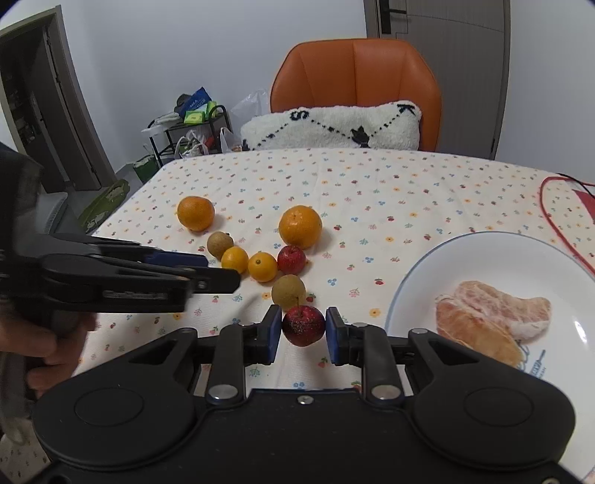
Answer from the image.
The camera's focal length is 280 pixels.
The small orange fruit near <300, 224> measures 4 centimetres across.
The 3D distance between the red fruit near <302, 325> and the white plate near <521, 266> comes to 19 centimetres.
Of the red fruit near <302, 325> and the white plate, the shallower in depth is the red fruit.
